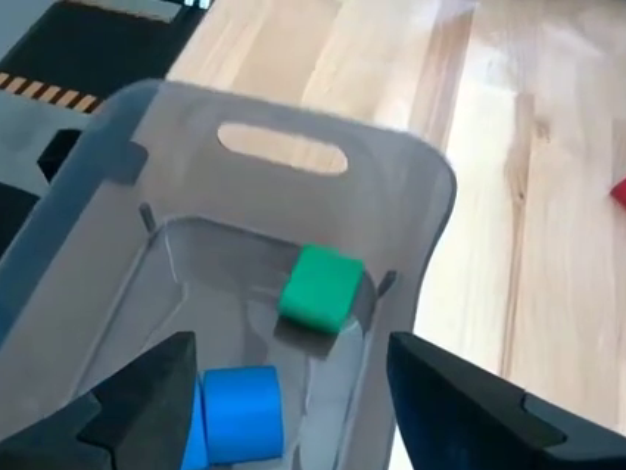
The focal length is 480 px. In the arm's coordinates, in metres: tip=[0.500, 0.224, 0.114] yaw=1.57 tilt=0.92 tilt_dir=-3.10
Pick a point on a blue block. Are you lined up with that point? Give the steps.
Blue block: pixel (242, 413)
Going straight down, the gripper lands at: (288, 435)
Gap right in the picture ≈ -0.017 m
Gap up in the picture ≈ 0.007 m
Picture right, in the arm's axes = (cos(yaw), sin(yaw)) = (cos(1.57), sin(1.57)) = (0.001, 1.000)
Picture up, in the arm's axes = (-sin(yaw), cos(yaw)) = (-1.000, 0.001)
Move = gap right · picture right + gap up · picture up = -0.017 · (0.001, 1.000) + 0.007 · (-1.000, 0.001) = (-0.007, -0.017) m
New position = tip + move = (0.500, 0.224) + (-0.007, -0.017) = (0.493, 0.207) m
Length of the move = √((-0.007)² + (-0.017)²) = 0.018 m
Lined up (within 0.02 m)? 0.018 < 0.02, so yes
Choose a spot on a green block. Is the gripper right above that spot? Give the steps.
Green block: pixel (321, 288)
Going straight down, the gripper lands at: (288, 435)
Gap right in the picture ≈ 0.017 m
Gap up in the picture ≈ 0.061 m
Picture right, in the arm's axes = (cos(yaw), sin(yaw)) = (cos(1.57), sin(1.57)) = (0.001, 1.000)
Picture up, in the arm's axes = (-sin(yaw), cos(yaw)) = (-1.000, 0.001)
Move = gap right · picture right + gap up · picture up = 0.017 · (0.001, 1.000) + 0.061 · (-1.000, 0.001) = (-0.061, 0.017) m
New position = tip + move = (0.500, 0.224) + (-0.061, 0.017) = (0.439, 0.241) m
Length of the move = √((-0.061)² + 0.017²) = 0.063 m
Lined up (within 0.02 m)? 0.063 ≥ 0.02, so no
